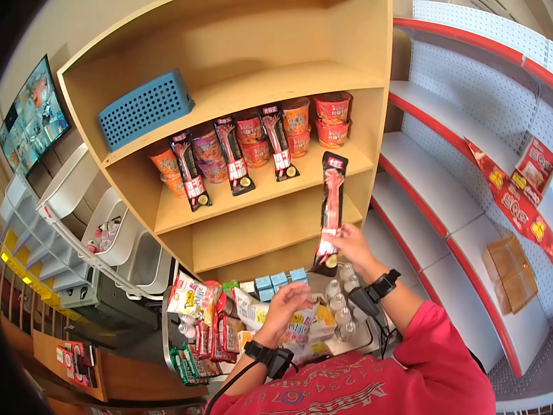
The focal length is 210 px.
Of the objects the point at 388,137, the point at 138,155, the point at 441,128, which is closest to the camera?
the point at 441,128

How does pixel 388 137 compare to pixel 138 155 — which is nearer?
pixel 138 155

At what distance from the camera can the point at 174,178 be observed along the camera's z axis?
67.5 centimetres

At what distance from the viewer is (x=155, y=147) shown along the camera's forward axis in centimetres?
68.4

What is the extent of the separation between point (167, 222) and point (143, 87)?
474 millimetres

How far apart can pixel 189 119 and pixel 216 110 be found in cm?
7.3

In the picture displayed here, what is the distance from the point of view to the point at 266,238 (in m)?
0.952

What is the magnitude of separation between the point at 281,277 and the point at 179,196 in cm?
47.7

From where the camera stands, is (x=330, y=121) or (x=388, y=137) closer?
(x=330, y=121)

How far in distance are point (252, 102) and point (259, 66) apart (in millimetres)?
359

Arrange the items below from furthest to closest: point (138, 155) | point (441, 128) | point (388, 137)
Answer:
1. point (388, 137)
2. point (138, 155)
3. point (441, 128)

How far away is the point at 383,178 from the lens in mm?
1125

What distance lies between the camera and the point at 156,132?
0.442 m

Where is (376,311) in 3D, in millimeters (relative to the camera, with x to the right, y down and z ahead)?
(185, 200, 338)

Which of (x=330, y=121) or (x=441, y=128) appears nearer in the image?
(x=441, y=128)

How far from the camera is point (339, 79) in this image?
1.769ft

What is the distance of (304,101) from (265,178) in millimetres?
308

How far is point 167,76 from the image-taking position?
40.7cm

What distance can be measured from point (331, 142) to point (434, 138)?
61.6 centimetres

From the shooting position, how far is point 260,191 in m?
0.719

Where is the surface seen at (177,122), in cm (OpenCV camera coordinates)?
(-24.8, -20.5, 45.4)

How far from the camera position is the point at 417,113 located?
558 mm

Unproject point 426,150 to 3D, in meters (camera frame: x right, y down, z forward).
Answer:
(0.808, -0.311, 0.919)
